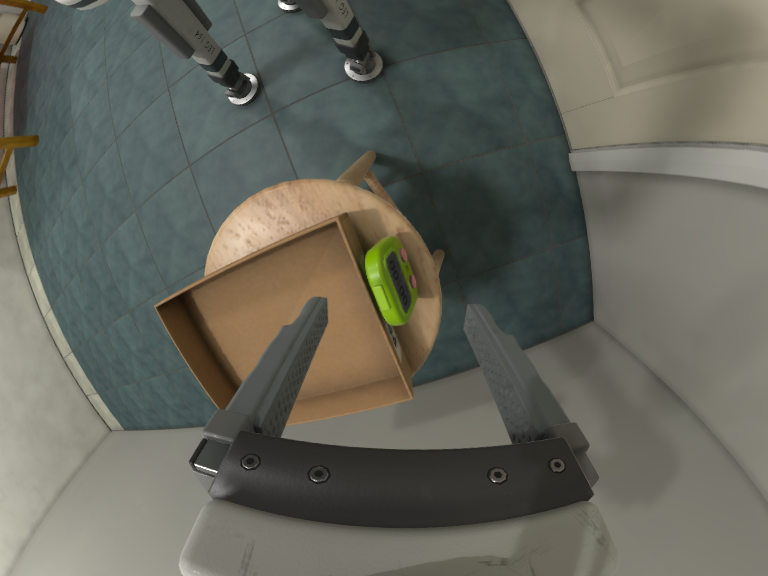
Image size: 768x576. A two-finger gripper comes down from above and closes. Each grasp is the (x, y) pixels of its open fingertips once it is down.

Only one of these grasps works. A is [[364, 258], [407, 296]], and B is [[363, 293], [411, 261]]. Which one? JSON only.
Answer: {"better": "B", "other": "too_narrow"}

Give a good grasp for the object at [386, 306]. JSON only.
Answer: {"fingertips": [[358, 292], [419, 268]]}

